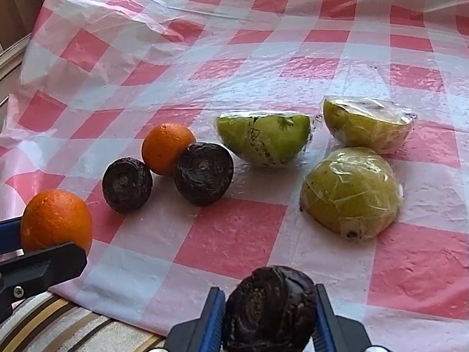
1. If you kept only the pixel columns with index above width / 2, would the plastic-wrapped green fruit at pixel (352, 191) still be visible?
yes
2. With col = 1 - int(2 * x / width), which index would the plastic-wrapped green fruit at pixel (352, 191) get, column 1 or column 0?
column 0
